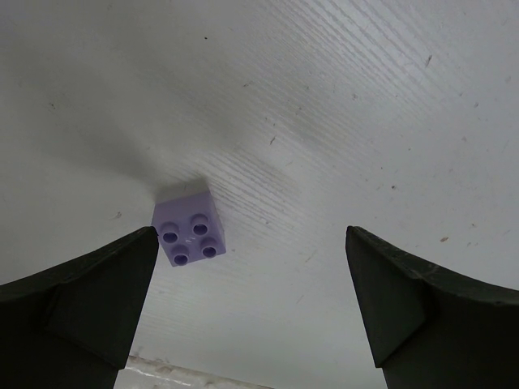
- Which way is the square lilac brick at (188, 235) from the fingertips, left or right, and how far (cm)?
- 3.2 centimeters left, roughly.
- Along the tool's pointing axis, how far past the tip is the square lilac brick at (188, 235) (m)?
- Looks like 0.008 meters.
